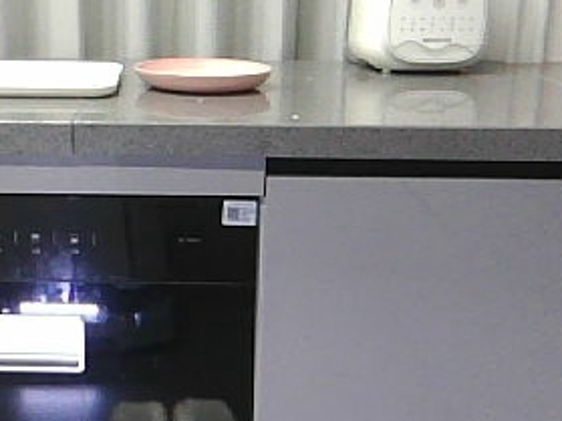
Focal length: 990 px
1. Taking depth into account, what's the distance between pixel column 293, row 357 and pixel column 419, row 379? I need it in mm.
about 160mm
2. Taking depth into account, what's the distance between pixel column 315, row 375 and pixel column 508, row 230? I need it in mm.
about 289mm
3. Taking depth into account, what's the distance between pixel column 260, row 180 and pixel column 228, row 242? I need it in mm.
about 86mm
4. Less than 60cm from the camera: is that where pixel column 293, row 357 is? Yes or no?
no
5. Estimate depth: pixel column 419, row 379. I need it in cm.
about 126.0cm
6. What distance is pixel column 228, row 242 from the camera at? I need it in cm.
about 119.7cm
